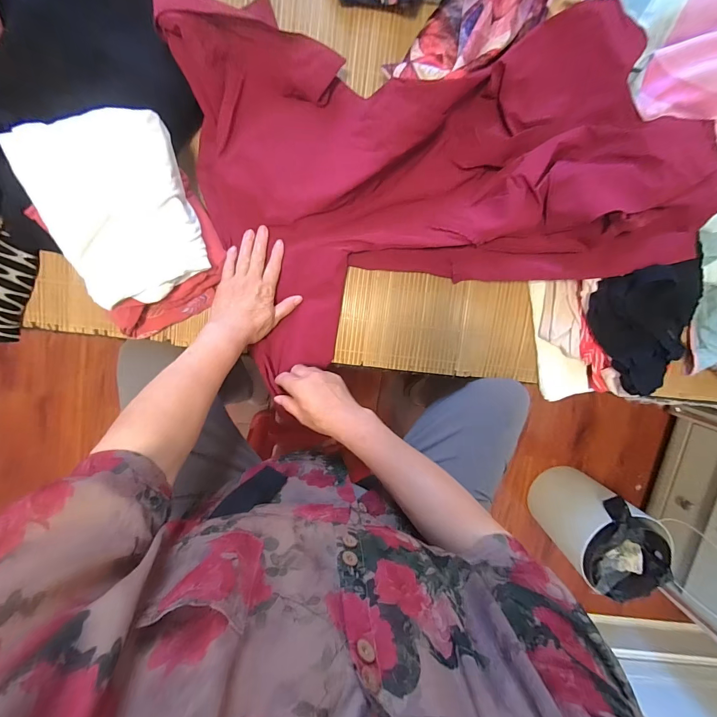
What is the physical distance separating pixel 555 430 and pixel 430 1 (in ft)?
3.39

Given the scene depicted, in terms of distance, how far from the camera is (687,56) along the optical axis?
406 millimetres

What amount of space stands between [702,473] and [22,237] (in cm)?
144.7

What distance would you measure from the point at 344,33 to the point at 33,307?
0.59m

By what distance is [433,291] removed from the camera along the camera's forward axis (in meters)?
0.55

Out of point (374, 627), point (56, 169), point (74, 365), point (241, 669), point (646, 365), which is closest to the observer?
point (241, 669)

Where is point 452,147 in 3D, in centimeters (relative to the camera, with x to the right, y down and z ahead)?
(13.1, -29.6, 49.7)

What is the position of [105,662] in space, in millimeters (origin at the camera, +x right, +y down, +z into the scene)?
(-113, 136, 160)

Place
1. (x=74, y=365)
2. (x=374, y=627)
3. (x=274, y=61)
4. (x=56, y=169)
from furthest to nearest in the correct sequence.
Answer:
1. (x=74, y=365)
2. (x=274, y=61)
3. (x=56, y=169)
4. (x=374, y=627)

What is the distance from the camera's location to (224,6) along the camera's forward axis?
1.345 feet

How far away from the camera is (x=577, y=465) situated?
3.509 ft

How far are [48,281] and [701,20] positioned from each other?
2.880 ft

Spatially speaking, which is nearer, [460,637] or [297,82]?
[460,637]

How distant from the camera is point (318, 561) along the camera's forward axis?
0.27m

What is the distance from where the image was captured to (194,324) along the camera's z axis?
1.730 ft

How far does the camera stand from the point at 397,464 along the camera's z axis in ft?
1.37

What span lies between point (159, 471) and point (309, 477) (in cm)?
18.5

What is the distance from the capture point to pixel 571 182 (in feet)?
1.45

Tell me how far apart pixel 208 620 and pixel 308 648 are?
0.196 feet

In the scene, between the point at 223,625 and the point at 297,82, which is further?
the point at 297,82

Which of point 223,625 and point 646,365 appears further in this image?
point 646,365

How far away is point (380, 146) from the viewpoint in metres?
0.45

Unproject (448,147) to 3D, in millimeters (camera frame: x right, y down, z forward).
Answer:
(125, -296, 497)
